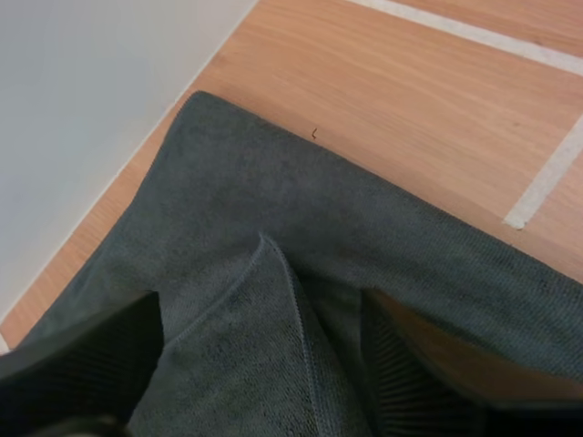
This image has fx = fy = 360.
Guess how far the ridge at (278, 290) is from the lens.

It's about 24.7 cm away.

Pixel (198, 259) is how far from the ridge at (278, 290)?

Roughly 7.4 cm in a straight line.

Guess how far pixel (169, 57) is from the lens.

Looks like 31.5 cm.

